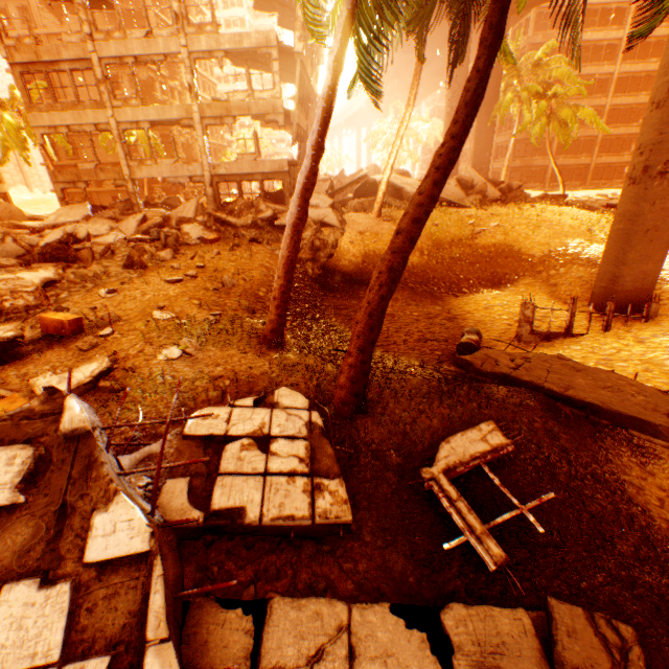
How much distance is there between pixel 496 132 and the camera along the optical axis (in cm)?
4422

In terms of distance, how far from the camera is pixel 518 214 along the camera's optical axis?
1861cm

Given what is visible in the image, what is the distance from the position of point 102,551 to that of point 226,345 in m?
4.80

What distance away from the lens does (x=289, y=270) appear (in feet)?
24.1

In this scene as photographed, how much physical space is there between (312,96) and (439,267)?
19.0m

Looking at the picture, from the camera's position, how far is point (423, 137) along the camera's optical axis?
6894 centimetres

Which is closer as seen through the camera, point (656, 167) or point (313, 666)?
point (313, 666)

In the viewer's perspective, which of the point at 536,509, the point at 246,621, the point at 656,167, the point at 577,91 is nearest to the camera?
the point at 246,621

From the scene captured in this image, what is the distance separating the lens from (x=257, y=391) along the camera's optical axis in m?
5.75

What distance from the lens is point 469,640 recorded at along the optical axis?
2.98 m

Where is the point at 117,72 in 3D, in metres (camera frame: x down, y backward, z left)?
(-29.18, -37.28, 24.17)

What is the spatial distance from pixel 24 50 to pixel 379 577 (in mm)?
29069

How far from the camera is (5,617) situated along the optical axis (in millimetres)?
2473

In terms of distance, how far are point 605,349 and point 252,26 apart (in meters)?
93.5

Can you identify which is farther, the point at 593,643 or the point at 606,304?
the point at 606,304

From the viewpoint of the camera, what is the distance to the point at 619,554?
14.0 ft

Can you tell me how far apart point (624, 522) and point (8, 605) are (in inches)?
269

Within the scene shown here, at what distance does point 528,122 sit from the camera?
1006 inches

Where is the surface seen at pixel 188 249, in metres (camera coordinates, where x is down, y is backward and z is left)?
(-3.39, -13.30, 5.80)

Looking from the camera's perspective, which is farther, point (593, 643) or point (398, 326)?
point (398, 326)

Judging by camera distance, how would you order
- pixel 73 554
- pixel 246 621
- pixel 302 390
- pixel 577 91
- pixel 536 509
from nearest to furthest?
1. pixel 73 554
2. pixel 246 621
3. pixel 536 509
4. pixel 302 390
5. pixel 577 91

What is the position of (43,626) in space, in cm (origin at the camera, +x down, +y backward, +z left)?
(214, -245, 213)

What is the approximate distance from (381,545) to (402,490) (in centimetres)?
85
